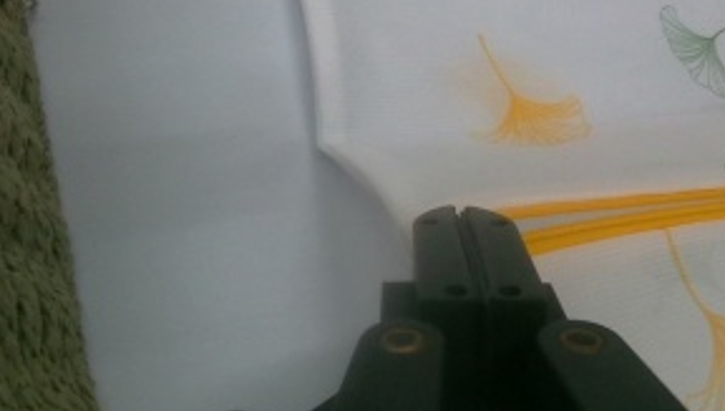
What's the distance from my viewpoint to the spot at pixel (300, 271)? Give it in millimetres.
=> Close to 177 millimetres.
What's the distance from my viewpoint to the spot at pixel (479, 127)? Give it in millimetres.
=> Close to 209 millimetres.
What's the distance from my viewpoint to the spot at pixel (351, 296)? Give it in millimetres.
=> Close to 179 millimetres.
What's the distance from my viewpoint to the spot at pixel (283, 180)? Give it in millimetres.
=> Close to 184 millimetres.
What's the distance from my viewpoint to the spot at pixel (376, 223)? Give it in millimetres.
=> Close to 188 millimetres.
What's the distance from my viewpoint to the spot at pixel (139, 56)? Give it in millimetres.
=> Close to 184 millimetres.
